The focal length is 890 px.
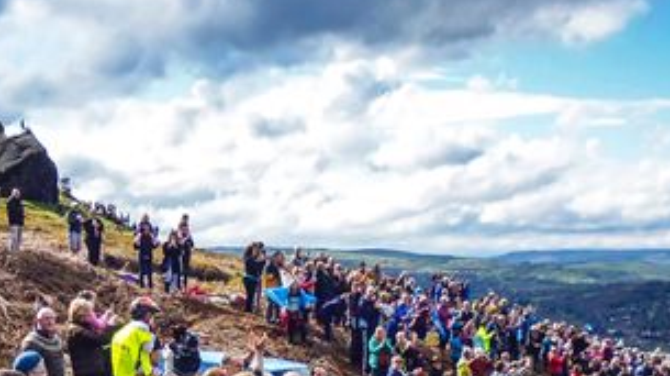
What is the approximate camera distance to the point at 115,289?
874 inches

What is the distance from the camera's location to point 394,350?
2429 cm

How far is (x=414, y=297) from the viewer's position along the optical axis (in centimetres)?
3000

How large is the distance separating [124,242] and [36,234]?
7540 millimetres

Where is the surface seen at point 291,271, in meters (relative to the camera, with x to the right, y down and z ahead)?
(-1.38, 2.61, 27.27)

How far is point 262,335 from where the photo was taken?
81.5ft

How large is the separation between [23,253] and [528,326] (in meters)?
20.5

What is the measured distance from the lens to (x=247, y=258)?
27.6 m

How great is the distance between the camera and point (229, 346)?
23142mm

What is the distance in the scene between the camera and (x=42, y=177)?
58905mm

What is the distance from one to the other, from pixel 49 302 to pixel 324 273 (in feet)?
35.1

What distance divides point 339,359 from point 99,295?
7936 millimetres

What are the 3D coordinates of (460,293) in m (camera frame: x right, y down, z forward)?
(4.87, 4.20, 35.11)

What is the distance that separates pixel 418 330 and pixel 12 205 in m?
13.7

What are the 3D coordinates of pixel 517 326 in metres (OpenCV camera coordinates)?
(6.84, 5.29, 33.78)

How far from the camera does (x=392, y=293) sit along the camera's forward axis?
3034 cm

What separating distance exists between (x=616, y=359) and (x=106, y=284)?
24202 millimetres

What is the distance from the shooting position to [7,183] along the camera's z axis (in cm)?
5660
